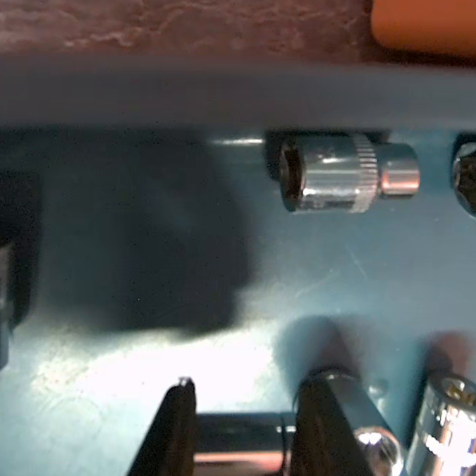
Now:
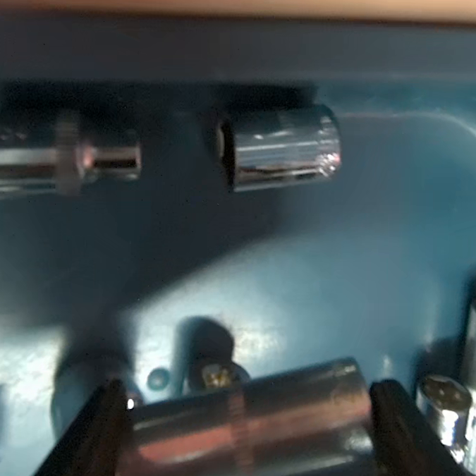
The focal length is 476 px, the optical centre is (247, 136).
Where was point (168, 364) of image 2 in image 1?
[393, 375]
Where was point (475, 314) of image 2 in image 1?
out of view
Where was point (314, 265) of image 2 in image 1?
out of view
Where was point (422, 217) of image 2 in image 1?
out of view
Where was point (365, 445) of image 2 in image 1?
on the gripper
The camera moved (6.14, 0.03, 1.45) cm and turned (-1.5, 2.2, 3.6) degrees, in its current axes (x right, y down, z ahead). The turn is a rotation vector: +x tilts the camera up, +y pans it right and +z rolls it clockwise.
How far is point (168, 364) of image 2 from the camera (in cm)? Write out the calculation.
Same point in image 1: (393, 375)
Lens distortion: small, but non-square pixels can throw off triangulation
Estimated depth ≈ 12.4 cm
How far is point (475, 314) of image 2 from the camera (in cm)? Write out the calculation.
Same point in image 1: out of view, so can't triangulate
Estimated depth ≈ 13.9 cm
